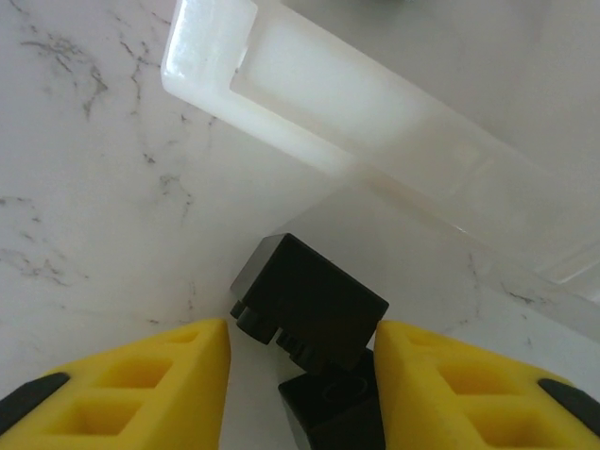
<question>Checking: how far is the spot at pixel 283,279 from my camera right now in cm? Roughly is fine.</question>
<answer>9</answer>
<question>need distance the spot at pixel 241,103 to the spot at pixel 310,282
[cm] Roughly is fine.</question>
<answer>5</answer>
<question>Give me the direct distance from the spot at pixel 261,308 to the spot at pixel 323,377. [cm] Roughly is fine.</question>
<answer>3</answer>
